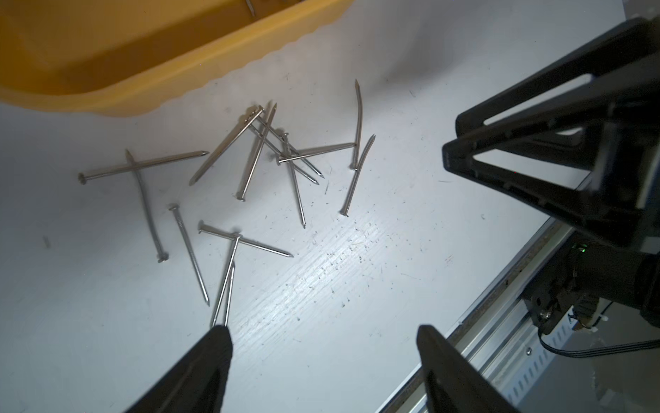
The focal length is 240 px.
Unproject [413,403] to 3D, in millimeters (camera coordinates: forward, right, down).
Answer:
(250, 86, 190)

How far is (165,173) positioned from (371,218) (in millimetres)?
167

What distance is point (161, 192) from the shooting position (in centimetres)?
16.4

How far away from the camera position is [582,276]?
0.301m

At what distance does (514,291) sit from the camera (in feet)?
0.954

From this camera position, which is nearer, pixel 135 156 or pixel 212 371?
pixel 212 371

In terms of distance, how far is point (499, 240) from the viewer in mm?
280

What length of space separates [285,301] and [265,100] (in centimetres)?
15.3

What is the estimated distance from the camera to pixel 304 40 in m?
0.187

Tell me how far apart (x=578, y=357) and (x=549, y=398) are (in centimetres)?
6.2

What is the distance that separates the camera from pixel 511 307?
289mm

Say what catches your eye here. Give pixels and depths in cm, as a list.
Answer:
- dozen loose nails [259, 151]: 18.2 cm

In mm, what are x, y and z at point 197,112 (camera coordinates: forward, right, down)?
(167, -95, -63)

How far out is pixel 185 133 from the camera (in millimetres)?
165

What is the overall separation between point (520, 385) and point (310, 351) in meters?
0.278

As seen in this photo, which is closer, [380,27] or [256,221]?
[256,221]

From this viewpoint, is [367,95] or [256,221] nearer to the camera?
[256,221]

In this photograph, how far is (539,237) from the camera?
305 mm
